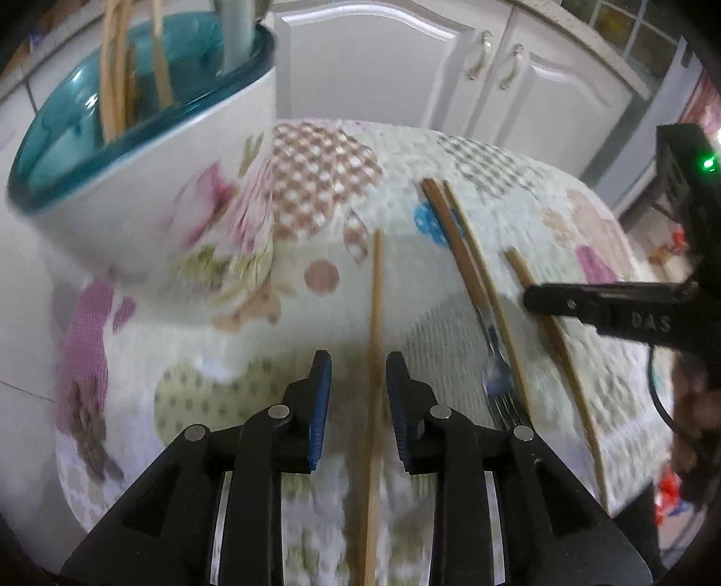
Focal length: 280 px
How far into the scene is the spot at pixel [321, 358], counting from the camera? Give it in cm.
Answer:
11.3cm.
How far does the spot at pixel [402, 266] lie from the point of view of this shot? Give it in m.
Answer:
0.169m.
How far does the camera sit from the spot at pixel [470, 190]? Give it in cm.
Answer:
21.4cm.
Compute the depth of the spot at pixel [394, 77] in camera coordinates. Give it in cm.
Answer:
35.5cm.
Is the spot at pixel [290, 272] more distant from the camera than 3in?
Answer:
Yes.
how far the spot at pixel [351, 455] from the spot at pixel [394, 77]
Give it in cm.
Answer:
50.3cm.
